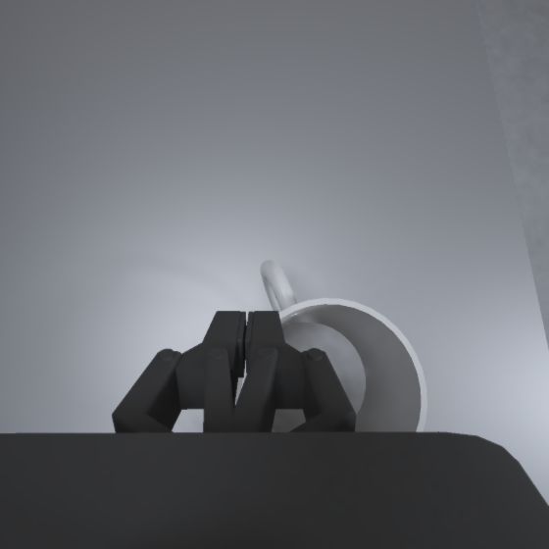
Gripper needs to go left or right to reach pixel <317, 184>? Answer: right
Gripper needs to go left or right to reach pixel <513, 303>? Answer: right
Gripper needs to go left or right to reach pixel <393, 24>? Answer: right
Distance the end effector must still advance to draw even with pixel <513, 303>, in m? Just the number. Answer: 0.142
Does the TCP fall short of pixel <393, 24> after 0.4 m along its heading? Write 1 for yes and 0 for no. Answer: 0
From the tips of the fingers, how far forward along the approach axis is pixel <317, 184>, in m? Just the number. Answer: 0.199
